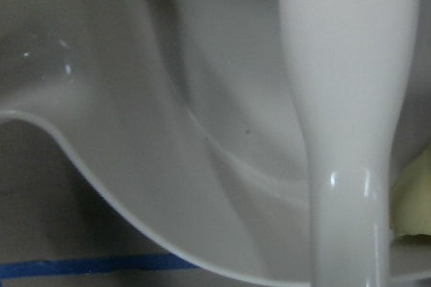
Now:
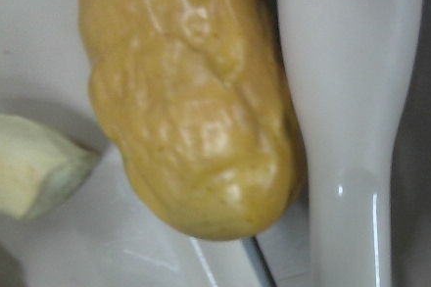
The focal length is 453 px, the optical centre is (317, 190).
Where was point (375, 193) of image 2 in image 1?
moved
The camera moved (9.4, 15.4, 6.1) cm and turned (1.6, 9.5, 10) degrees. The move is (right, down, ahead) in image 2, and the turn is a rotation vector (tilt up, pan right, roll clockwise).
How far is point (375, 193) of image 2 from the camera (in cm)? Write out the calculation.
Match in image 1: it moved, so can't triangulate
Depth ≈ 12.7 cm
